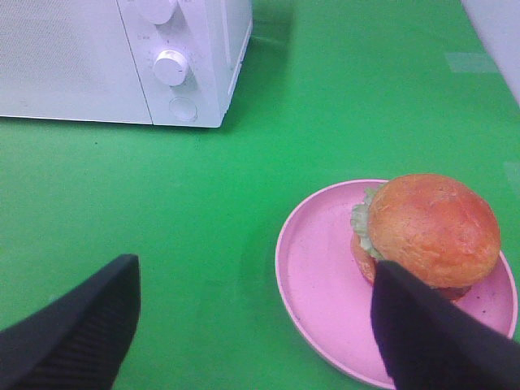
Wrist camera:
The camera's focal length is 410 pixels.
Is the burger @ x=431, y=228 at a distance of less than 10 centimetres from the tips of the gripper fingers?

nope

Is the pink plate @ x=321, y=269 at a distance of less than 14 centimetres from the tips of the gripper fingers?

nope

